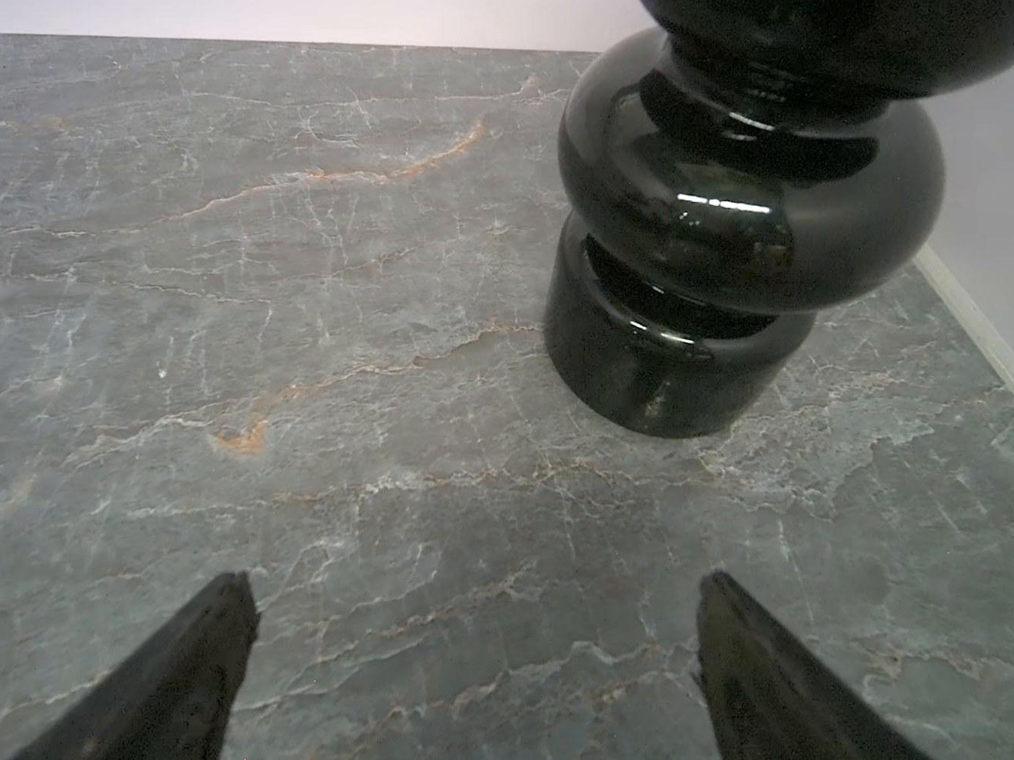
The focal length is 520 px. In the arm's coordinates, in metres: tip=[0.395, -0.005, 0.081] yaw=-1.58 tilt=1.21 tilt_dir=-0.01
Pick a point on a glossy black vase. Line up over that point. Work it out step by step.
Glossy black vase: pixel (739, 209)
Spot straight below the gripper: (465, 681)
Gap right in the image: about 0.063 m
Gap up in the image: about 0.074 m
Image right, in the arm's axes = (cos(yaw), sin(yaw)) = (cos(-1.58), sin(-1.58)) = (-0.009, -1.000)
Image up, in the arm's axes = (-sin(yaw), cos(yaw)) = (1.000, -0.009)
Move = gap right * image right + gap up * image up = 0.063 * (-0.009, -1.000) + 0.074 * (1.000, -0.009) = (0.073, -0.064) m
New position = tip + move = (0.395, -0.005) + (0.073, -0.064) = (0.468, -0.069) m
Length of the move = sqrt(0.073^2 + (-0.064)^2) = 0.097 m
Lined up before the move (within 0.02 m)? 0.097 >= 0.02, so no
